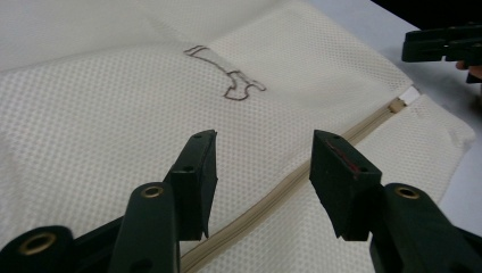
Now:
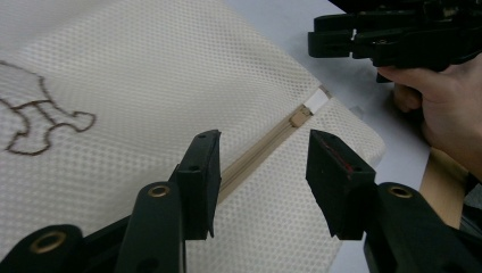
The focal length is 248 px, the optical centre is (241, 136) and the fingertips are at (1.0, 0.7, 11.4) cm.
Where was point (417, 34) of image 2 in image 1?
out of view
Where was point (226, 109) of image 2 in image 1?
[337, 95]
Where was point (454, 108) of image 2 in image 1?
out of view
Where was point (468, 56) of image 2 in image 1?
out of view
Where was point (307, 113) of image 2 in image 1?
[402, 104]
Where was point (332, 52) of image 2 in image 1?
[425, 57]
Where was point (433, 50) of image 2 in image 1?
out of view
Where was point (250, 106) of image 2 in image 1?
[356, 95]
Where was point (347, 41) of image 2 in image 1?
[440, 47]
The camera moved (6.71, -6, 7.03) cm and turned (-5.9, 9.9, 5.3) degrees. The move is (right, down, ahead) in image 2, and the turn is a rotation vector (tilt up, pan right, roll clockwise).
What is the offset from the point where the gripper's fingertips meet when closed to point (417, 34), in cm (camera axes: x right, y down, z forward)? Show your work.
Same point in image 1: out of view, so can't triangulate
Depth ≈ 20.2 cm
Right of the camera ≈ 14.6 cm
Down from the camera ≈ -8.4 cm
From the fingertips = (right, down, depth) - fingertips = (14.6, -8.4, 20.2) - (1.0, 0.7, 11.4) = (13.6, -9.1, 8.8) cm
Would closing now pinch that exact spot? no
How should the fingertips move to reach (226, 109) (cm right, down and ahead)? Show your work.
Same point in image 1: (337, 95)
Lens distortion: small
Corrected for the turn = (337, 95) rotated by (5.9, -9.9, -5.3) degrees = (287, 64)
Parallax in x = 287 - 226 = 61 px
Pixels from centre = 287 - 241 = 46 px
Depth = (focal length × move right - pixels from centre × move ahead) / parallax = (248 × 6.71 - 46 × 7.03) / 61 = (1664.08 - 323.38) / 61 = 1340.7 / 61 = 22.0 cm
Right of the camera = (x - centre x) × depth / focal length = (226 - 241) × 22.0 / 248 = -1.3 cm
Down from the camera = (y - centre y) × depth / focal length = (109 - 136) × 22.0 / 248 = -2.4 cm
From the fingertips = (right, down, depth) - fingertips = (-1.3, -2.4, 22.0) - (1.0, 0.7, 11.4) = (-2.3, -3.1, 10.6) cm
Would closing now pinch that exact spot? no
